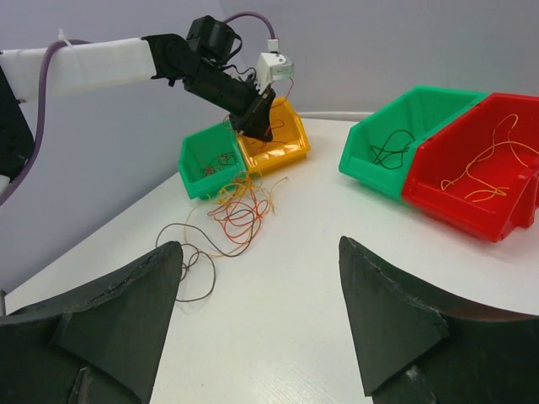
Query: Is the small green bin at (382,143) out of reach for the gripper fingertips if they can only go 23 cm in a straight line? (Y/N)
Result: Y
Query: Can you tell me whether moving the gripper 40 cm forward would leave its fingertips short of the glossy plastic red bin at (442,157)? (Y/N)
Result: N
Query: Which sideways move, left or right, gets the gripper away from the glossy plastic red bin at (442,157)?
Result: left
